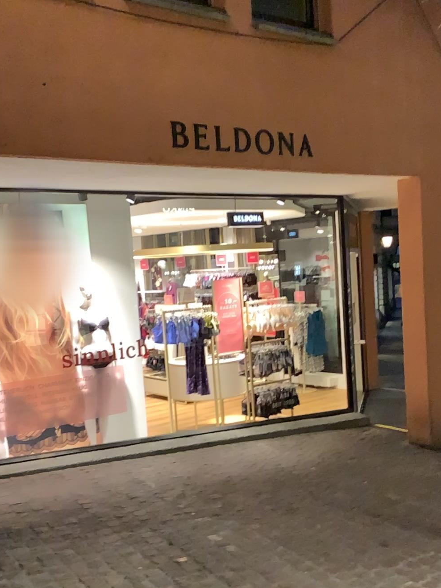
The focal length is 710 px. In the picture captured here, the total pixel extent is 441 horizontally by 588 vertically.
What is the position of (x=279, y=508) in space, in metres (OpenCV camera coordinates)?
(0.39, 1.43, 4.67)

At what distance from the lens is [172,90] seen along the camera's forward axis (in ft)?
16.1

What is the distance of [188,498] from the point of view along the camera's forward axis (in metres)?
4.87

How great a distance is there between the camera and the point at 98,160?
4.58 meters

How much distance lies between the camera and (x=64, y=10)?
443 centimetres

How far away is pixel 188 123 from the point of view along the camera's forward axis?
4981mm

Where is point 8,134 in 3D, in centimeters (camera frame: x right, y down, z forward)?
(-123, -92, 421)

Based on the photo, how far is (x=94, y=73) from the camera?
15.0 feet

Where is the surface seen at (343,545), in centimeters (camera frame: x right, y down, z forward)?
(71, 146, 402)

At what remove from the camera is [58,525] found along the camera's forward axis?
429 cm

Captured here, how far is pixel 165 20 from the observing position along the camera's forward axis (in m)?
4.89

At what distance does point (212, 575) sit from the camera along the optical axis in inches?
142
